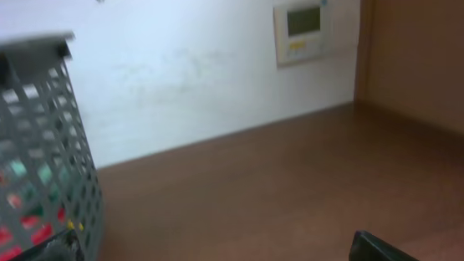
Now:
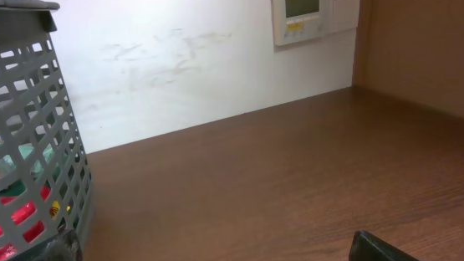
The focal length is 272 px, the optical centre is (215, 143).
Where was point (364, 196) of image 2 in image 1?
[366, 213]
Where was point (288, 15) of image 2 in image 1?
[290, 34]
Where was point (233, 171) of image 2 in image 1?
[239, 187]
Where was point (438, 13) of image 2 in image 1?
[435, 33]
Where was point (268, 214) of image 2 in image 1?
[273, 231]
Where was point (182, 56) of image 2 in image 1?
[188, 74]
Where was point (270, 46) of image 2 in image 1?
[273, 64]
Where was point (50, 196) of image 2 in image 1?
[65, 216]
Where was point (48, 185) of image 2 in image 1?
[63, 205]
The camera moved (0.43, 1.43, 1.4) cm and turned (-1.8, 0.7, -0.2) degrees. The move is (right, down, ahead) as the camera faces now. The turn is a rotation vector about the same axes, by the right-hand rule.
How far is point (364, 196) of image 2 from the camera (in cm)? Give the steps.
Same point in image 1: (366, 213)
Lens distortion: small
Without the rotation = (366, 213) rotated by (1.8, -0.7, 0.2) degrees = (360, 204)
Shift in y = 204 − 196 = 8 px, too small to triangulate
Depth by eye ≈ 35.3 cm
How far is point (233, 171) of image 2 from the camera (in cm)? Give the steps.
Same point in image 1: (239, 187)
Lens distortion: small
Without the rotation = (239, 187) rotated by (1.8, -0.7, 0.2) degrees = (235, 178)
Shift in y = 178 − 171 = 7 px, too small to triangulate
Depth by eye ≈ 45.0 cm
